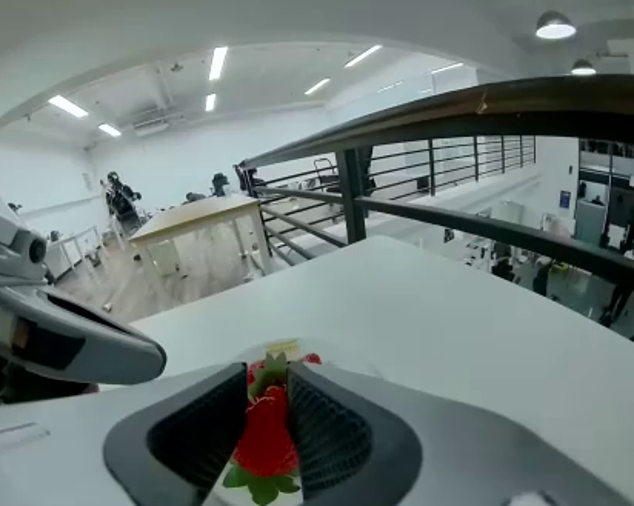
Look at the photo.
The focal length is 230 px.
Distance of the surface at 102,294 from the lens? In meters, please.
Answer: Approximately 2.193 m.
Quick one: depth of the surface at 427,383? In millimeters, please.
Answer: Approximately 181 mm.
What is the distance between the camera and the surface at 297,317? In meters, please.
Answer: Approximately 0.282 m.
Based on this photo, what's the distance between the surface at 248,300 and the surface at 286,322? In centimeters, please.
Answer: Approximately 8.2 cm.
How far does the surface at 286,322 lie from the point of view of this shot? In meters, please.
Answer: Approximately 0.276 m.
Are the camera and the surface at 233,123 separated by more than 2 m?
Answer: Yes.
